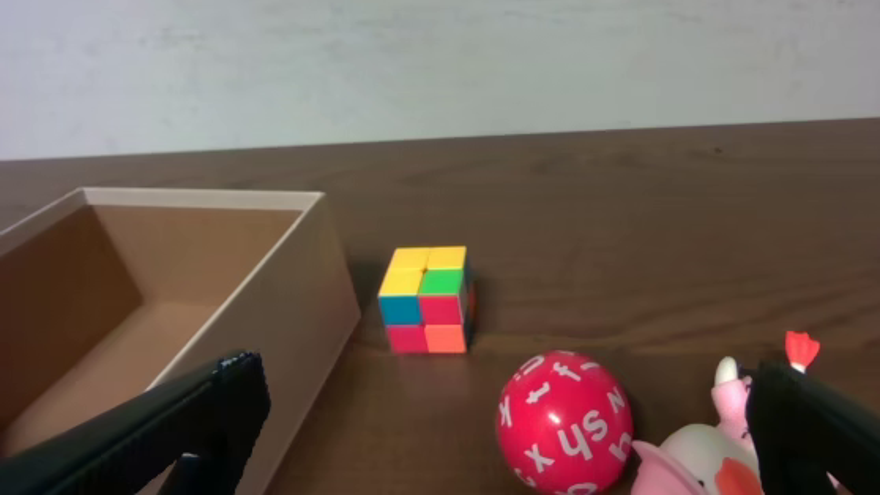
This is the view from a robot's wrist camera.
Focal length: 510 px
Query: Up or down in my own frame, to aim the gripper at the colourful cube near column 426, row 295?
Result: down
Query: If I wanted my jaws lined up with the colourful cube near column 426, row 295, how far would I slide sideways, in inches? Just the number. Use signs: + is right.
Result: -2
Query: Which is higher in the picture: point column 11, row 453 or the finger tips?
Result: the finger tips
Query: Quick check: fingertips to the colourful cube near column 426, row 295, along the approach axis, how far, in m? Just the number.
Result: 0.18
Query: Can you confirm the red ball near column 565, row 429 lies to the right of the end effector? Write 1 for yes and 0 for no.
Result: 1
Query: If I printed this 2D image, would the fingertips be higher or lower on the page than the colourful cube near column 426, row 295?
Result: lower
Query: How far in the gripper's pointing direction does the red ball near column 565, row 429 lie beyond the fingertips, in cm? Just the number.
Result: 8
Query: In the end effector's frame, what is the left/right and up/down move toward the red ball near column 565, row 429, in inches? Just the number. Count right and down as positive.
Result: [1, 4]
